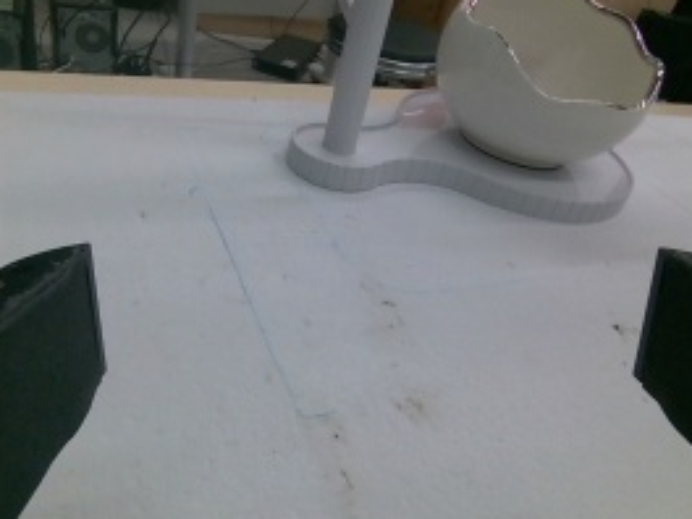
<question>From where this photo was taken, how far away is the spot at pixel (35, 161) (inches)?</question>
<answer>Its depth is about 11.1 inches.</answer>
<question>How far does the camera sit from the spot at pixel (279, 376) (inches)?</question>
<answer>The depth is 8.3 inches.</answer>
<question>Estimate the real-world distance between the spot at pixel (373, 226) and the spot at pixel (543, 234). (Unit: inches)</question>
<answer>It's about 4.3 inches.</answer>
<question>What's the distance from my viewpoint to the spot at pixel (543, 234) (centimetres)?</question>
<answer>That's 34.3 centimetres.</answer>
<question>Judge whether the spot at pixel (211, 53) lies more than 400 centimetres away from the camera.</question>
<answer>no</answer>
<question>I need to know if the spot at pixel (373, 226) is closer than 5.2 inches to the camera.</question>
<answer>no</answer>
